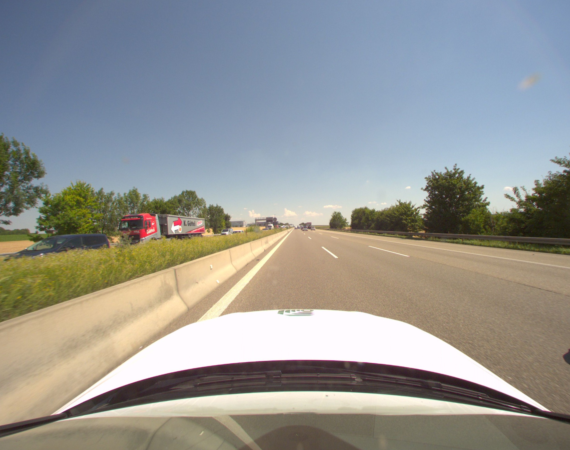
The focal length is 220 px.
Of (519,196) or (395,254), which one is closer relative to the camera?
(395,254)

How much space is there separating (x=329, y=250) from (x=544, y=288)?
10336 mm

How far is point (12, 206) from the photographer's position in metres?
19.8

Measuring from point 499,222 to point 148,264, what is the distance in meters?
24.4

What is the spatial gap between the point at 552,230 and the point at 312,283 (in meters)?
17.2

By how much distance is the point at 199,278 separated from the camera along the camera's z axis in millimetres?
5169

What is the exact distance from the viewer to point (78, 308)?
2.40 m

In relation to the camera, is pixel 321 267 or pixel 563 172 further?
pixel 563 172

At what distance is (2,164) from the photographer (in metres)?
17.8

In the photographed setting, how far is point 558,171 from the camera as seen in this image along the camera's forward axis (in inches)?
528

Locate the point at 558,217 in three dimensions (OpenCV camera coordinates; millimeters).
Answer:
(16542, -457, 12733)

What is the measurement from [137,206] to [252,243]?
109 feet

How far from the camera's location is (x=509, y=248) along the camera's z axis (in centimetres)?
1345

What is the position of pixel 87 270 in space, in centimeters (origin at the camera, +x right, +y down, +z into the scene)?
(-262, 61, 304)

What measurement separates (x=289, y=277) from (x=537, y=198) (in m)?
19.8

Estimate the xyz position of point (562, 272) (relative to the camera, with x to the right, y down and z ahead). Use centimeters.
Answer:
(869, 147, 660)

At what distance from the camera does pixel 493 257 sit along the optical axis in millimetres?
9876

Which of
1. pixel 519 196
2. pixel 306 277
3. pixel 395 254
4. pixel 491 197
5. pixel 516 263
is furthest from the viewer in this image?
pixel 491 197

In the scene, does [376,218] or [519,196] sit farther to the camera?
[376,218]

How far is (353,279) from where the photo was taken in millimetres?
6340

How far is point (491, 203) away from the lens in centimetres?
2264

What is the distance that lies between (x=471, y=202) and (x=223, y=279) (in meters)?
25.9

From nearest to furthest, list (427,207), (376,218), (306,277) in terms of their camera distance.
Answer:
(306,277), (427,207), (376,218)
